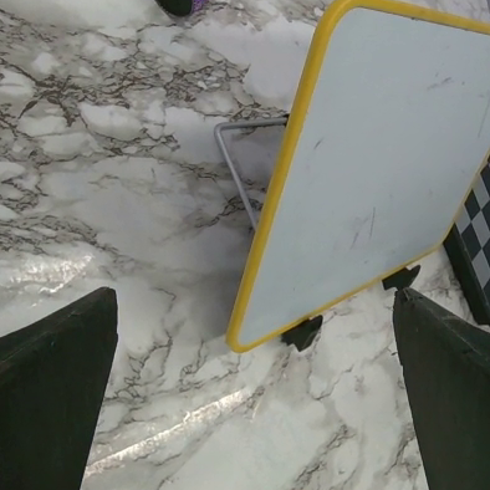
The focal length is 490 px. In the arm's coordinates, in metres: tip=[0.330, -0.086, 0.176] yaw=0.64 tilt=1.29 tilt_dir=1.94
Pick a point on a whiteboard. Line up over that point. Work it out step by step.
Whiteboard: pixel (411, 88)
Spot straight below the gripper: (70, 341)
Error right in the image: about 0.122 m
Error up in the image: about 0.137 m
Image right, in the arm's axes = (cos(yaw), sin(yaw)) = (cos(0.64), sin(0.64)) = (0.802, 0.597)
Image up, in the arm's axes = (-sin(yaw), cos(yaw)) = (-0.597, 0.802)
Move = error right * image right + error up * image up = 0.122 * (0.802, 0.597) + 0.137 * (-0.597, 0.802) = (0.016, 0.183) m
New position = tip + move = (0.330, -0.086) + (0.016, 0.183) = (0.346, 0.097) m
Length of the move = sqrt(0.016^2 + 0.183^2) = 0.184 m
Lined up to begin with (within 0.02 m)? 0.184 >= 0.02, so no
